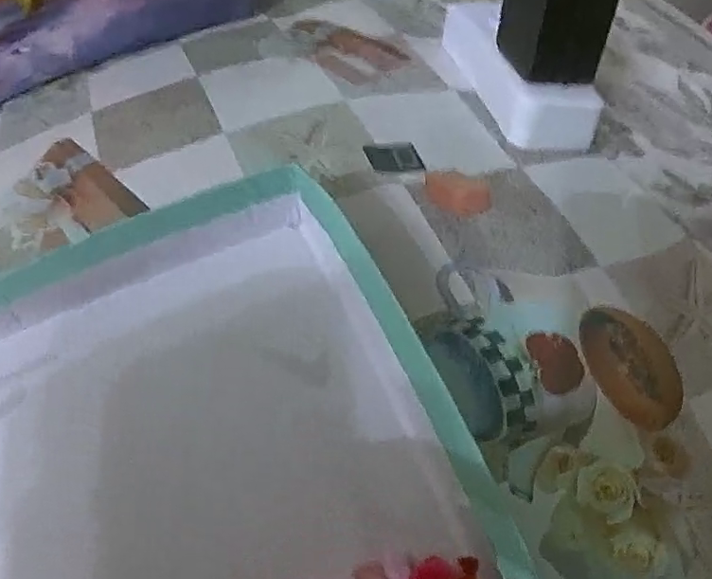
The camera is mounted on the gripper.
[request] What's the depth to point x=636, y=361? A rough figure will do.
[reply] around 20 centimeters
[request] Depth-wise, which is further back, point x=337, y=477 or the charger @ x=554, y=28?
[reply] the charger @ x=554, y=28
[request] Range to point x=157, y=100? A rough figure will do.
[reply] around 30 centimeters
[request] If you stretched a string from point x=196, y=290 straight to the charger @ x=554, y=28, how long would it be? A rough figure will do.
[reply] around 20 centimeters
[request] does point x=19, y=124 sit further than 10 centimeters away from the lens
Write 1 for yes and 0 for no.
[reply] 1
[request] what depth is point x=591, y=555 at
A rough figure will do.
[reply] around 16 centimeters
